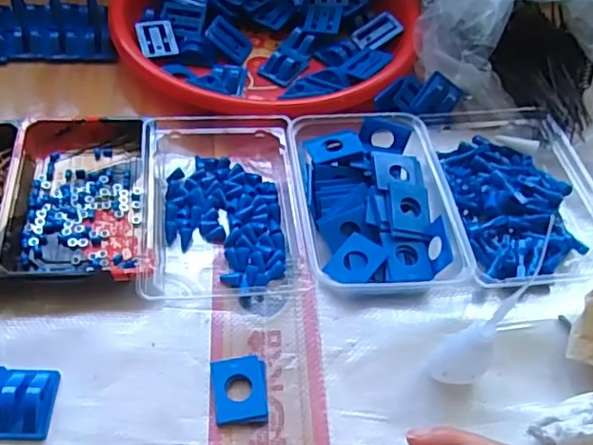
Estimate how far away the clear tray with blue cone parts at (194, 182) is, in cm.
44.9
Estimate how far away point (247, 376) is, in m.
0.37
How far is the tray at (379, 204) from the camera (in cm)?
44.3
